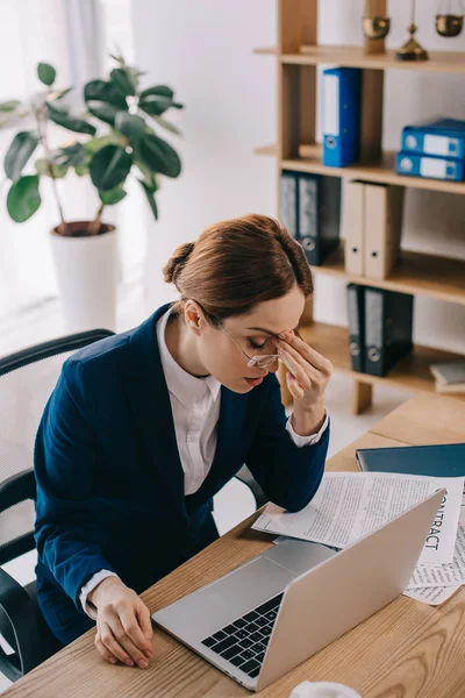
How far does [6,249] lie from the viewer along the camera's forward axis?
408 centimetres

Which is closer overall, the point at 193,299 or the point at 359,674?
the point at 359,674

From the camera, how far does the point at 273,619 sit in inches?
46.6

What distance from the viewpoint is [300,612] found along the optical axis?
1.01 meters

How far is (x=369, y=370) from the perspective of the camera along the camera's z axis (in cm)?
319

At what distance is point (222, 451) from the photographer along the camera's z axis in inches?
59.1

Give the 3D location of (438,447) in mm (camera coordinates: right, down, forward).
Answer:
(375, 179, 1584)

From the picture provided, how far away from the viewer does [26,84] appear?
395 cm

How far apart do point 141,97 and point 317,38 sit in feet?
2.42

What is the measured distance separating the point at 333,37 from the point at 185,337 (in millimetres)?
2196

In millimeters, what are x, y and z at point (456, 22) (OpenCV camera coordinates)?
(705, -1028, 2746)

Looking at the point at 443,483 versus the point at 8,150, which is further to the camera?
the point at 8,150

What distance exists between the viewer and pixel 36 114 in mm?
3471

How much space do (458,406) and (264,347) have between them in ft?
1.91

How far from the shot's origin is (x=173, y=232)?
4039mm

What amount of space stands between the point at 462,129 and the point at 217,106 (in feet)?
4.14

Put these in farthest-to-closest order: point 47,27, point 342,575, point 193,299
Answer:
point 47,27 → point 193,299 → point 342,575

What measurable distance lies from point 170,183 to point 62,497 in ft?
9.09

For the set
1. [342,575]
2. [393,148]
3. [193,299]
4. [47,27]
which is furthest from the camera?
[47,27]

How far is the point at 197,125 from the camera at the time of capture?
3.75 meters

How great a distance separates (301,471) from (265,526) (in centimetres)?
11

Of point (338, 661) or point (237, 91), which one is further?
point (237, 91)

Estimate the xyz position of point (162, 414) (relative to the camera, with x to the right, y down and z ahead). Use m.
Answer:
(-0.11, 0.11, 1.40)
